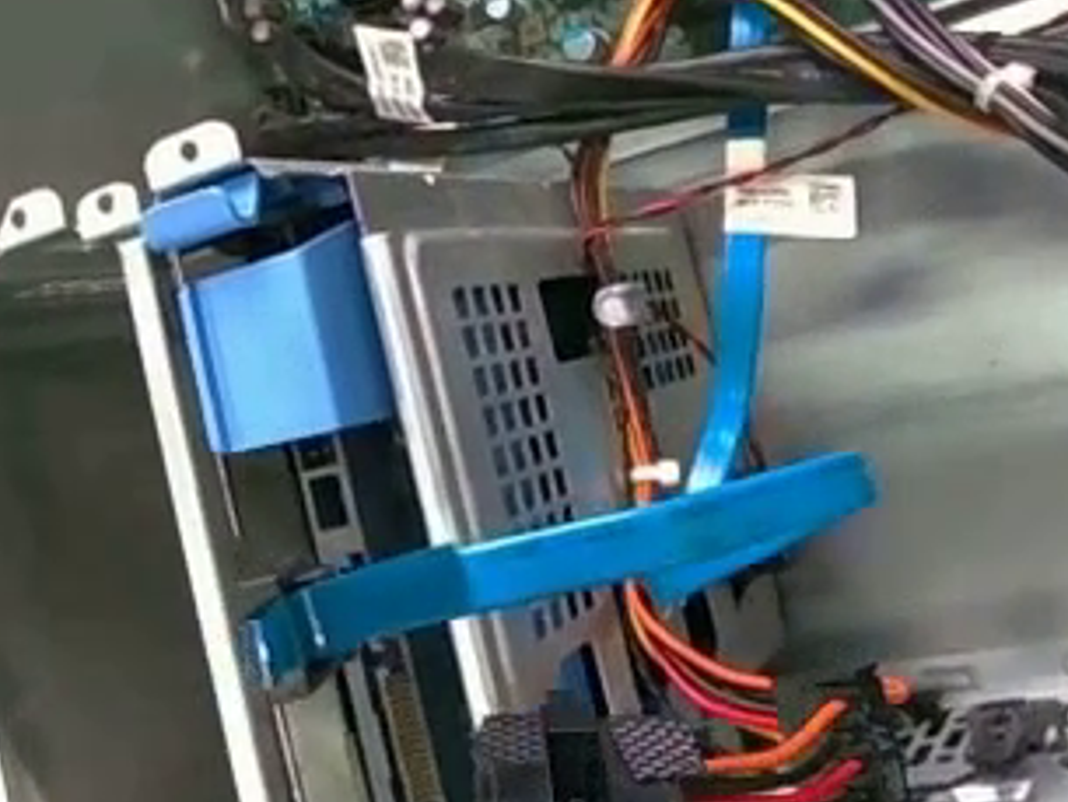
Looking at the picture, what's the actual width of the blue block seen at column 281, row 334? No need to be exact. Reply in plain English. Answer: About 27 millimetres.
